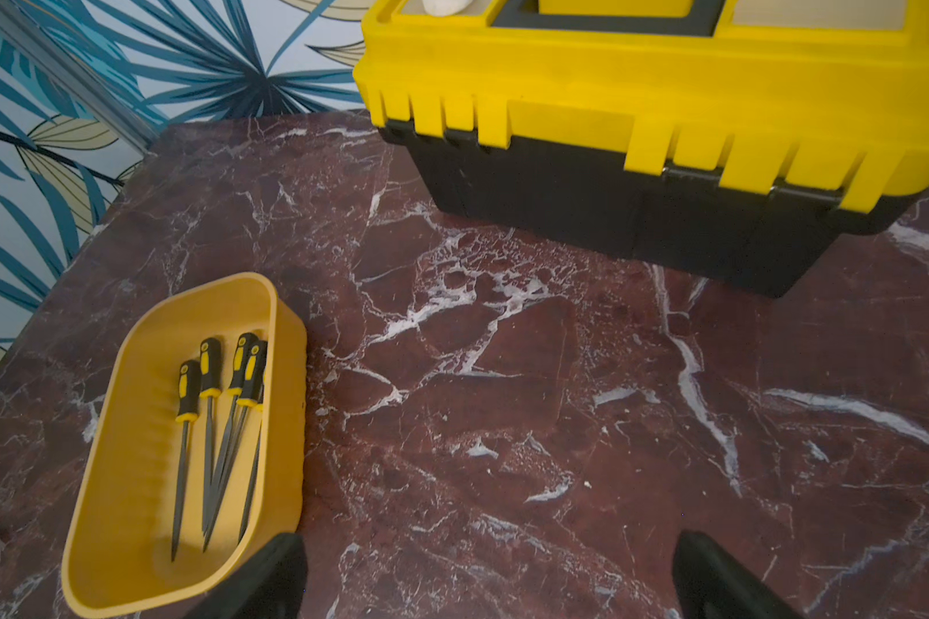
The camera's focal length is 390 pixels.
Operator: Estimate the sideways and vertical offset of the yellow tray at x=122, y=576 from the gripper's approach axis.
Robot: Move 11.0 in to the left and 7.9 in down.
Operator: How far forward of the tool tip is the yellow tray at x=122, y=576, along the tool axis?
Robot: Estimated 4.8 in.
